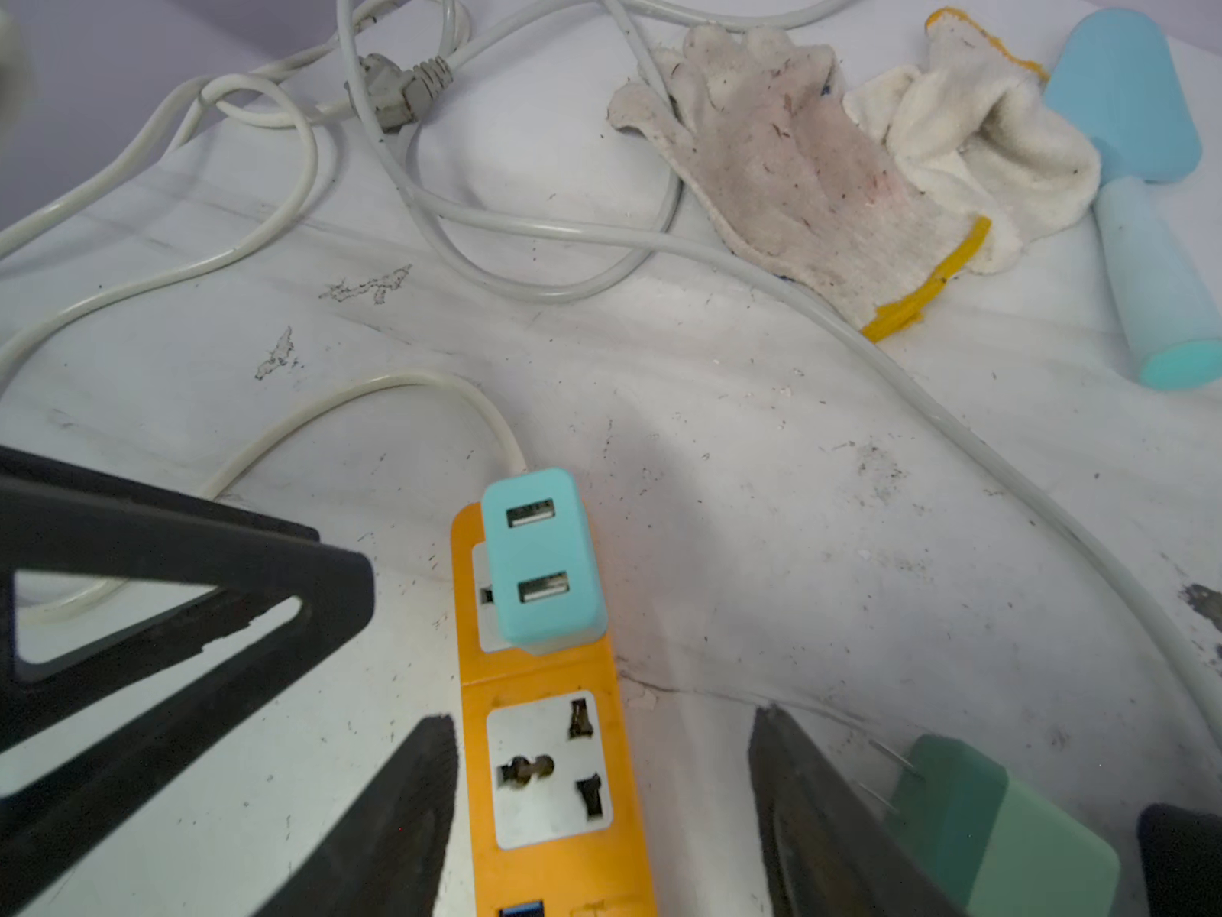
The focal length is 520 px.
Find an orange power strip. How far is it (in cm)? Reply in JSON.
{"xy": [583, 873], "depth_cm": 14.4}
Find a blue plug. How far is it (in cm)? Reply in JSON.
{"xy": [538, 533], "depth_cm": 13.2}
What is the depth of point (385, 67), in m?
0.287
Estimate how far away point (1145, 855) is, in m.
0.159
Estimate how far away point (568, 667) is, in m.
0.163
